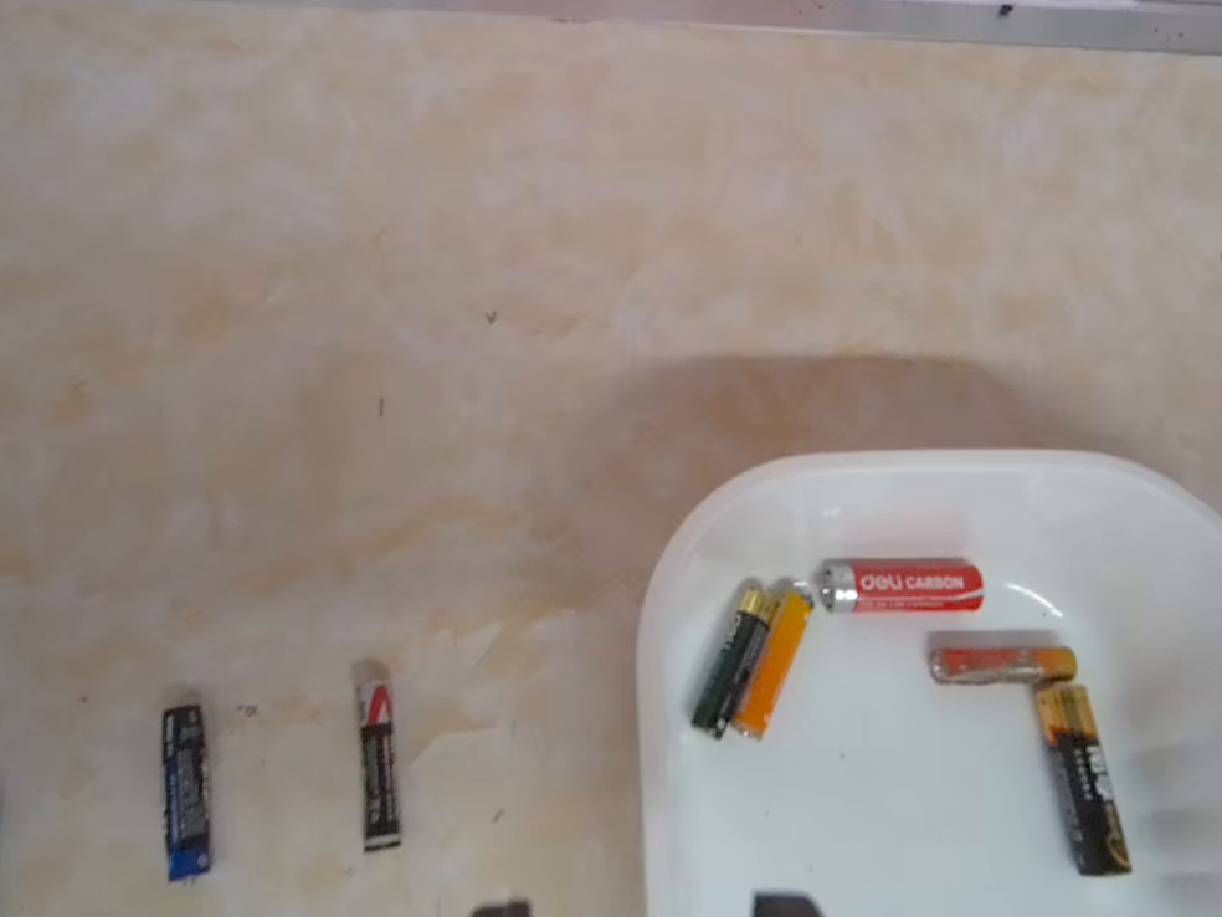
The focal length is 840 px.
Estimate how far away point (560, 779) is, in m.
0.245
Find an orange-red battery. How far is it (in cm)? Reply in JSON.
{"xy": [1000, 662], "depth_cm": 25.7}
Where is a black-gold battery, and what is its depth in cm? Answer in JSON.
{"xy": [1081, 785], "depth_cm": 24.4}
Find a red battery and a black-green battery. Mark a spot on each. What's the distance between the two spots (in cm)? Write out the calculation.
Red battery: at (905, 587), depth ≈ 25.9 cm
Black-green battery: at (725, 667), depth ≈ 25.0 cm
Offset in the image plane ≈ 6.0 cm
Depth offset = 25.9 − 25.0 = 0.9 cm
Total distance = √(offset in the image plane² + depth offset²) = √(6.0² + 0.9²) = 6.1 cm
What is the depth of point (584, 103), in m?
0.337
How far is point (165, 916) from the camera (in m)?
0.225
